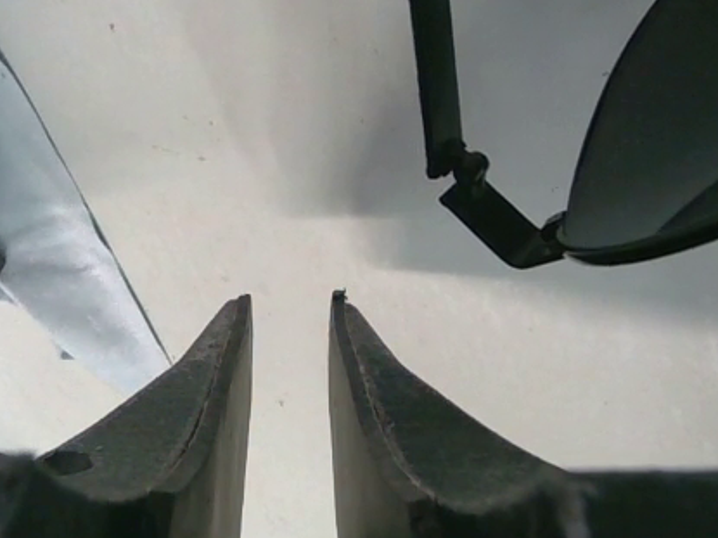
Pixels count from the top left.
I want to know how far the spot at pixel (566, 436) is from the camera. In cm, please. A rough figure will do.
Looks like 16 centimetres.
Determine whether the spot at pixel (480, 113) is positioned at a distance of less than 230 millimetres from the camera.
yes
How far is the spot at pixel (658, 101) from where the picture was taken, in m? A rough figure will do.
Roughly 0.08 metres from the viewpoint.
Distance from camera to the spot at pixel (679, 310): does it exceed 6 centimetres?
yes
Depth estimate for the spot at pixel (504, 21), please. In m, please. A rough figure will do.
I'd estimate 0.11 metres.
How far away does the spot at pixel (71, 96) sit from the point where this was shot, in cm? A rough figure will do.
Around 18 centimetres.
